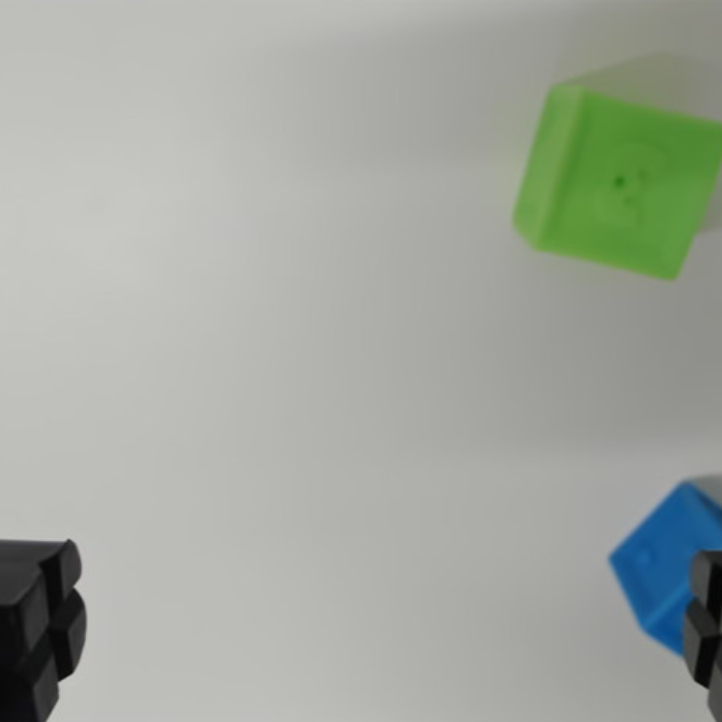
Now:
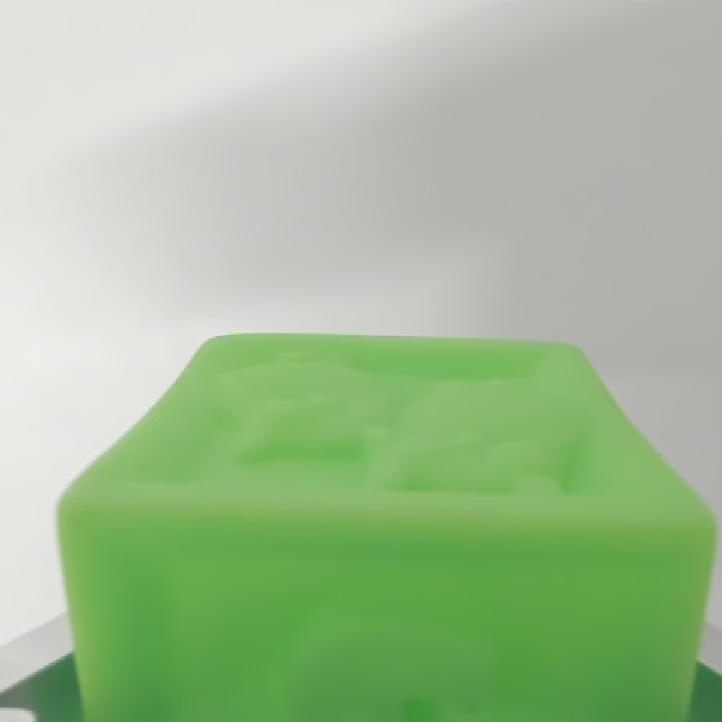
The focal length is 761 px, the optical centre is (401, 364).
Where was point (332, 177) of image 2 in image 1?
[589, 41]
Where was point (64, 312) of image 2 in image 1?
[407, 92]
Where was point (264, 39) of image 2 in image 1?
out of view
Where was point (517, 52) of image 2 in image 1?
out of view
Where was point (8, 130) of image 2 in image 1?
out of view
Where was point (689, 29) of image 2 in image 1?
out of view
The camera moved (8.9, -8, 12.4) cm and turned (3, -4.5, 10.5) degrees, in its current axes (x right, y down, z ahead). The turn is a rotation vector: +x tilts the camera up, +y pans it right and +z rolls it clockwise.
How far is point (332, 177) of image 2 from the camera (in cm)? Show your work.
Same point in image 1: (589, 41)
Lens distortion: small
With the camera's turn undone = (589, 41) rotated by (-3, 4.5, -10.5) degrees = (590, 47)
Parallax in x = 590 - 332 = 258 px
Pixels from centre = 590 - 401 = 189 px
Depth = (focal length * move right - pixels from centre * move ahead) / parallax = (761 * 8.9 - 189 * 12.4) / 258 = (6772.9 - 2343.6) / 258 = 4429.3 / 258 = 17.2 cm
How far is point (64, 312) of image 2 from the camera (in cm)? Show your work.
Same point in image 1: (407, 92)
Lens distortion: small
With the camera's turn undone = (407, 92) rotated by (-3, 4.5, -10.5) degrees = (421, 134)
Parallax in x = 421 - 64 = 357 px
Pixels from centre = 421 - 401 = 20 px
Depth = (focal length * move right - pixels from centre * move ahead) / parallax = (761 * 8.9 - 20 * 12.4) / 357 = (6772.9 - 248) / 357 = 6524.9 / 357 = 18.3 cm
